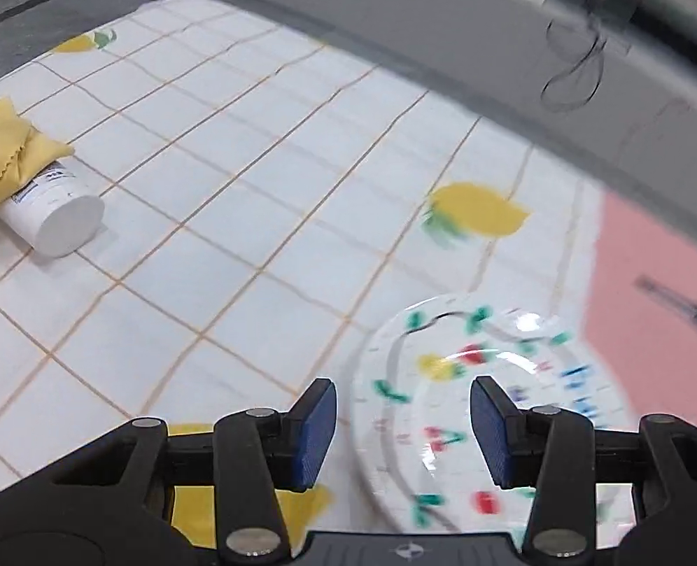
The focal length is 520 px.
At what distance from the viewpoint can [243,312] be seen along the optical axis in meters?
0.23

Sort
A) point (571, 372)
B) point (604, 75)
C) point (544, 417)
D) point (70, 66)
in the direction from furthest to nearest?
1. point (604, 75)
2. point (70, 66)
3. point (571, 372)
4. point (544, 417)

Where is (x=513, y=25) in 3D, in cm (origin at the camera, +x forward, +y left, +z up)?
(114.3, -39.9, 64.5)

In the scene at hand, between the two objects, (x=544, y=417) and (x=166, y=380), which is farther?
(x=166, y=380)

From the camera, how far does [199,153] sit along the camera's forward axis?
0.964 feet

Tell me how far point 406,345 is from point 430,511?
7.8cm

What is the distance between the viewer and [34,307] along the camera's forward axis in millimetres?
205

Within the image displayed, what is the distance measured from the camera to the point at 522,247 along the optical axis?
0.32m

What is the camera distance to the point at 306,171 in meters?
0.31

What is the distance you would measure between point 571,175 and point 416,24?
1.05 m

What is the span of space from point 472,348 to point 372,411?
66 millimetres

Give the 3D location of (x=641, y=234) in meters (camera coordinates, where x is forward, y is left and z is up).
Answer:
(0.367, -0.232, 0.038)

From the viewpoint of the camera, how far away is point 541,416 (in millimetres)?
99

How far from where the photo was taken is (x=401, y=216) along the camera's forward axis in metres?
0.30

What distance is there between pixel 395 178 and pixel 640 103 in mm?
1151

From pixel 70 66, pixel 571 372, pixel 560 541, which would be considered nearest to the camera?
pixel 560 541

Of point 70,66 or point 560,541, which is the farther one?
point 70,66

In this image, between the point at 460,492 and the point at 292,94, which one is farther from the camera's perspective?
the point at 292,94

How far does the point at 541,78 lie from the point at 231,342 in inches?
49.00

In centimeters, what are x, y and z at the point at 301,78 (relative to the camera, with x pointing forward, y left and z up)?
(37.6, 3.8, 15.5)

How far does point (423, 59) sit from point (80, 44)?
113.9 centimetres

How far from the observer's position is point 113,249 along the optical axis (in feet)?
0.78

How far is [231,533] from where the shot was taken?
6.4 cm
